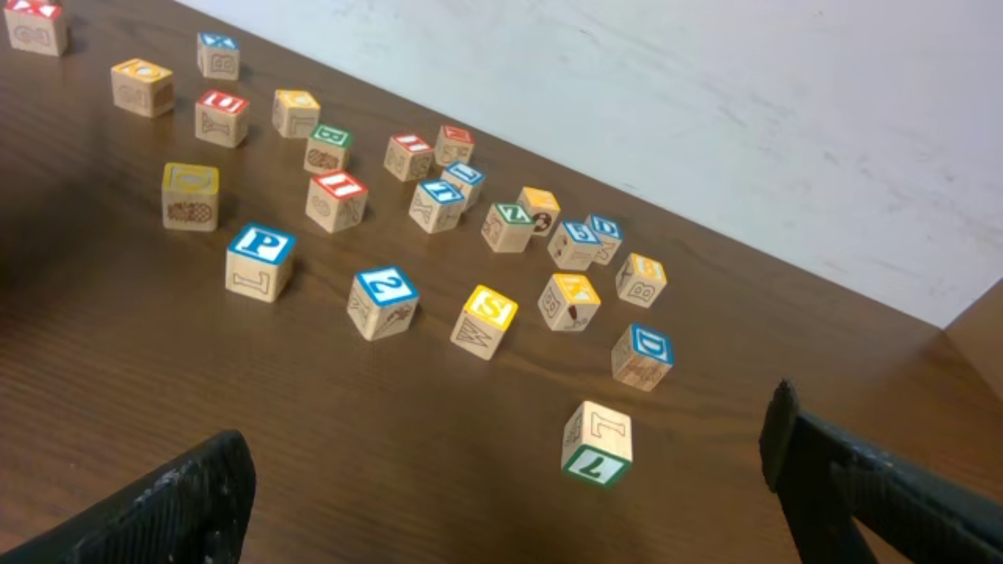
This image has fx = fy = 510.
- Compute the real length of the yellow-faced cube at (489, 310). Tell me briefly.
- 0.041 m, roughly.
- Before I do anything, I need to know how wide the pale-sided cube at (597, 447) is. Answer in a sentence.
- It measures about 0.040 m.
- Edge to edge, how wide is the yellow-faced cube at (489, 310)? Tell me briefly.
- Probably around 0.028 m.
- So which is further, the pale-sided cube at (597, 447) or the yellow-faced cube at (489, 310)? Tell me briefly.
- The yellow-faced cube.
